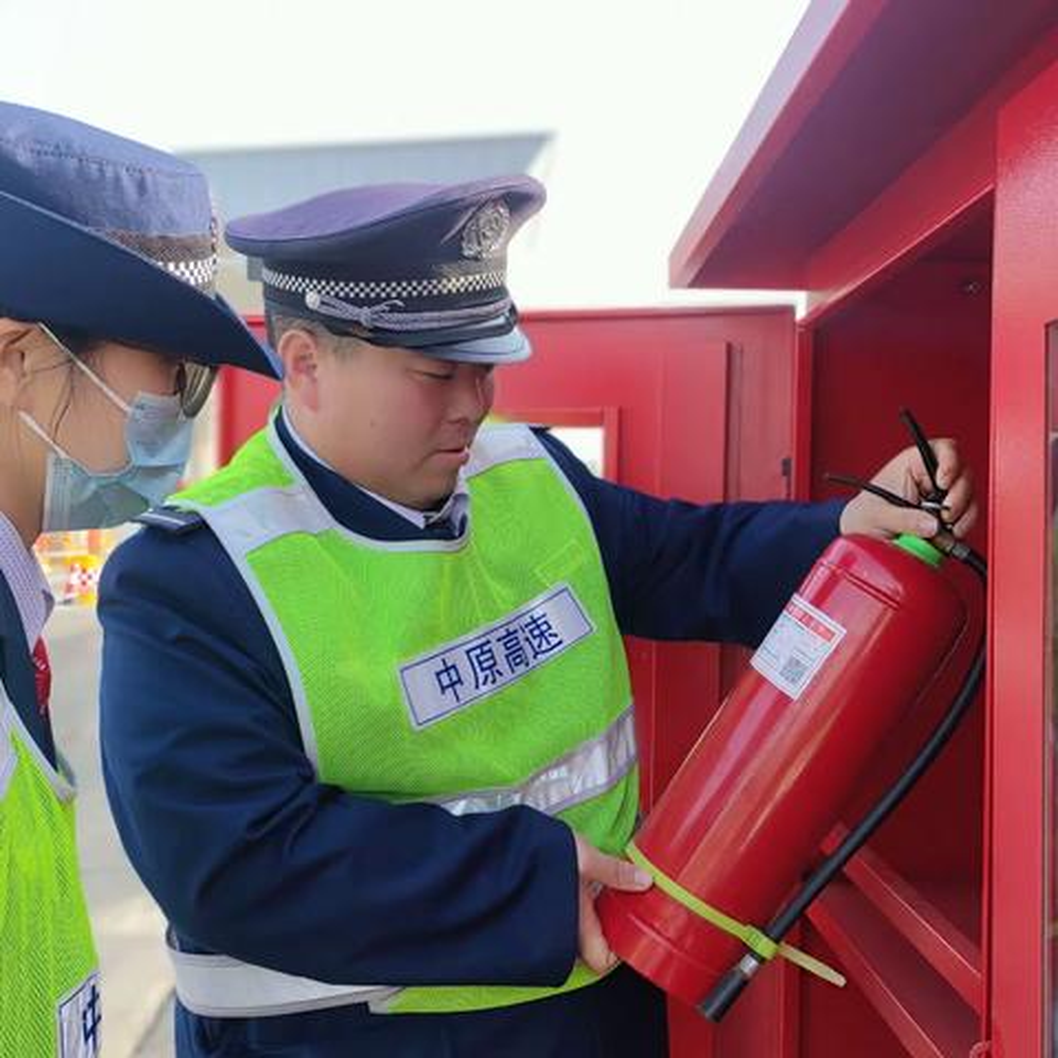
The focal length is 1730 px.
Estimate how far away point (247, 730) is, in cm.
139.9
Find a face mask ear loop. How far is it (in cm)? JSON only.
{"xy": [89, 371], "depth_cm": 124.0}
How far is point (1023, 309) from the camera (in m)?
1.19
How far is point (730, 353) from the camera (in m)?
1.97
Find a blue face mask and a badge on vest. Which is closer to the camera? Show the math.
Blue face mask: pixel (126, 483), depth ~ 130.9 cm
Badge on vest: pixel (492, 655), depth ~ 155.5 cm
Depths: 130.9 < 155.5
Closer to the camera: blue face mask
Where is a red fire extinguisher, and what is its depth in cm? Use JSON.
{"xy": [792, 765], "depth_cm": 138.9}
